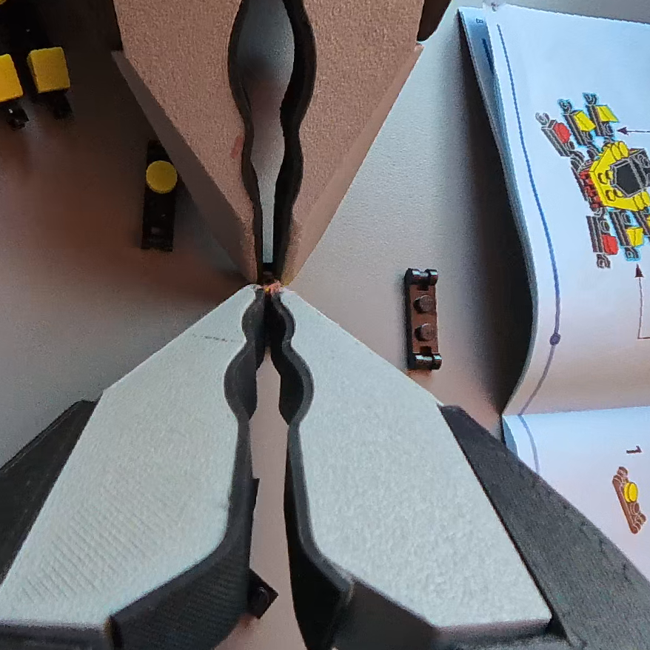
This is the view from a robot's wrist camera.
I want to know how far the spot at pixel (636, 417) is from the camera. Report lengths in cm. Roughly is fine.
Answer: ~19 cm
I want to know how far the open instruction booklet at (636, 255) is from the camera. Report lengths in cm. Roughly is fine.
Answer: ~18 cm
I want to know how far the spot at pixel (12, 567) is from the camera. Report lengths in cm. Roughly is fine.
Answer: ~7 cm
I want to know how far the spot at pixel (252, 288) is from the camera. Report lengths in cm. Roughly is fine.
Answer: ~13 cm
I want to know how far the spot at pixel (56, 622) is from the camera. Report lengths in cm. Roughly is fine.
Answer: ~6 cm
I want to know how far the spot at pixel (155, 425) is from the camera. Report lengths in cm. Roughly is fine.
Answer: ~9 cm
